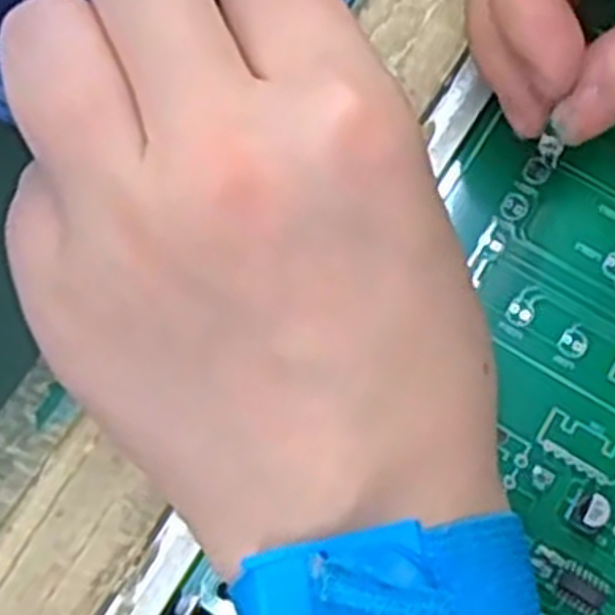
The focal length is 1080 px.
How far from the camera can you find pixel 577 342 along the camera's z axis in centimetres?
23.2

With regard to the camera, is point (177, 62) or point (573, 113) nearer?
point (177, 62)

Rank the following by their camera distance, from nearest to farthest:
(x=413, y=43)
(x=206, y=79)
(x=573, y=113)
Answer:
(x=206, y=79), (x=573, y=113), (x=413, y=43)

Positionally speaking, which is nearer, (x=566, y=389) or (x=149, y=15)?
(x=149, y=15)

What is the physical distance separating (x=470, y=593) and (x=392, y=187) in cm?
6.9

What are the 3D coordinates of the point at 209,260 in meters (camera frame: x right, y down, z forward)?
(-0.015, -0.008, 0.174)

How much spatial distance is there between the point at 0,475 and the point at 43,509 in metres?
0.011

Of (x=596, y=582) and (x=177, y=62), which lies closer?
(x=177, y=62)

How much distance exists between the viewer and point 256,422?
185 millimetres

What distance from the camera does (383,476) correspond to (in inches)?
7.34

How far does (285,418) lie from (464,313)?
0.122 ft

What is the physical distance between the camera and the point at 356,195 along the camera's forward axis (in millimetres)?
174

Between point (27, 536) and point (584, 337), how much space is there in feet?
0.393

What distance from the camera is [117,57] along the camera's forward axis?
179mm

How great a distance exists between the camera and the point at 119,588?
0.221 metres

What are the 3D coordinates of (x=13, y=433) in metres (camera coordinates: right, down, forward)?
(-0.057, 0.024, 0.226)

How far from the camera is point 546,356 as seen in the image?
0.763 feet

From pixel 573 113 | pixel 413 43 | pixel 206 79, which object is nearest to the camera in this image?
pixel 206 79

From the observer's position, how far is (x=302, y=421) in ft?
0.605

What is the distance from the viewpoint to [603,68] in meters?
0.208

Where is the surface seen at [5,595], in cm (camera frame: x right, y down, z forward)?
(-5.6, 5.4, 22.1)
